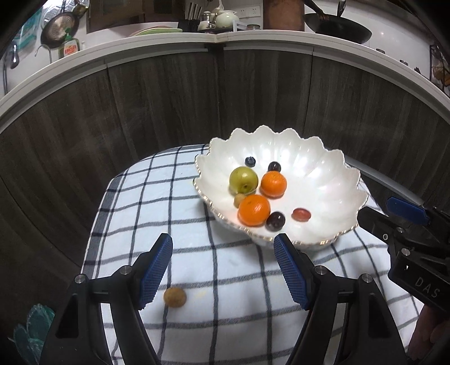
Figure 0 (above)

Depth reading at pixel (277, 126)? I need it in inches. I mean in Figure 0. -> roughly 23.8 inches
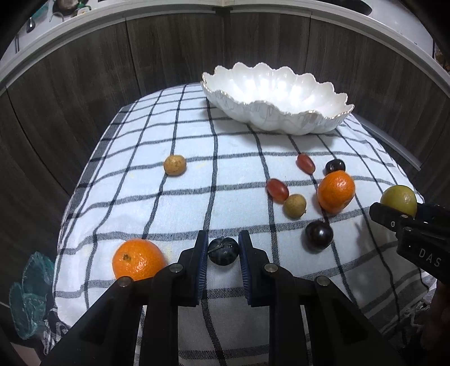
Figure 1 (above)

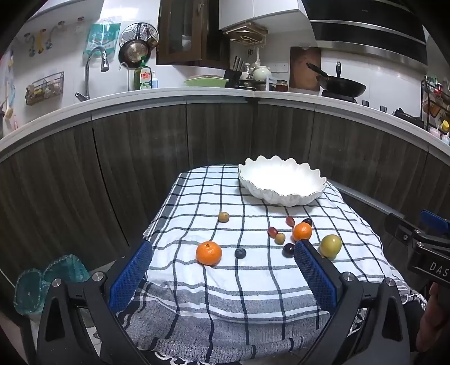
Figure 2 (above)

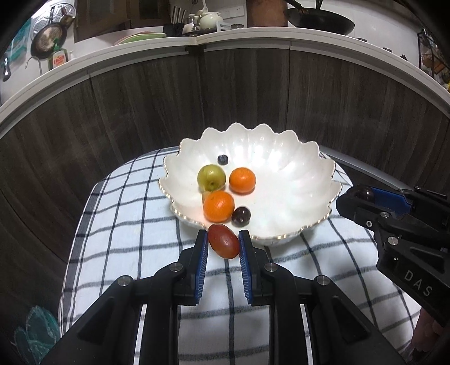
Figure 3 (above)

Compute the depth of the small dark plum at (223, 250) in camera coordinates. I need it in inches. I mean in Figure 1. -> roughly 4.6 inches
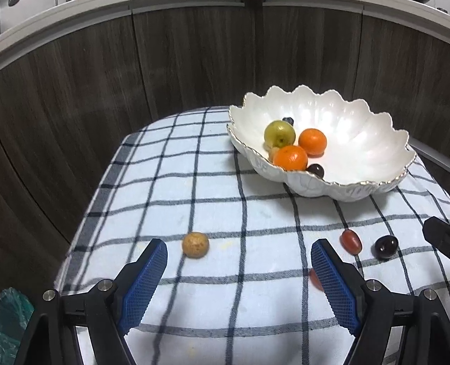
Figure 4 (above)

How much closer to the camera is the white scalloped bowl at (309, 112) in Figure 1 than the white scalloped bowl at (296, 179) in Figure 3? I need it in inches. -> 5.4 inches
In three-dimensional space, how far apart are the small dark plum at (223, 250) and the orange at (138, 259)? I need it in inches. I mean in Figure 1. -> roughly 2.5 inches
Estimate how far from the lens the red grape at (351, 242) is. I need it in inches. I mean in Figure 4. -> roughly 7.7 inches
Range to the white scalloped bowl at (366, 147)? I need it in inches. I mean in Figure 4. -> roughly 12.5 inches
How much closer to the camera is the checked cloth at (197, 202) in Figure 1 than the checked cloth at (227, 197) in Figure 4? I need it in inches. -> 3.8 inches
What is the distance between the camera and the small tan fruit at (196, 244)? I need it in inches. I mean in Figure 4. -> roughly 8.0 inches
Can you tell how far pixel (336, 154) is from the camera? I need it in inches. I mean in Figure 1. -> roughly 8.9 inches
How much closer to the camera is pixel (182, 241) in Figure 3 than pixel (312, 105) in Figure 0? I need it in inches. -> 8.8 inches
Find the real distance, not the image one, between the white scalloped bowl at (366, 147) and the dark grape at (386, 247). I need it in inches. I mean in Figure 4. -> roughly 8.2 inches
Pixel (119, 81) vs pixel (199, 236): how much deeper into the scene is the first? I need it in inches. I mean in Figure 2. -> roughly 16.1 inches
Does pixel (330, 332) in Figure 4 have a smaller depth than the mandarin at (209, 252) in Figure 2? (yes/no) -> yes
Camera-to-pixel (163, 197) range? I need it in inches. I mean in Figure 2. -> roughly 30.6 inches
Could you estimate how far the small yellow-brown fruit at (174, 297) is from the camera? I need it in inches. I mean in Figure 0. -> roughly 6.4 inches
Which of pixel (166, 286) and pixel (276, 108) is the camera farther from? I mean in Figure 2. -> pixel (276, 108)
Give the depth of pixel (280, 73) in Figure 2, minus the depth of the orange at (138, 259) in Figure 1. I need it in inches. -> 42.0 inches
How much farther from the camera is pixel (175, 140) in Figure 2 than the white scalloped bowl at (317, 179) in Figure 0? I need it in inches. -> 15.7 inches
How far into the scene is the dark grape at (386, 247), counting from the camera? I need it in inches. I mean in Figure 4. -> roughly 6.8 inches
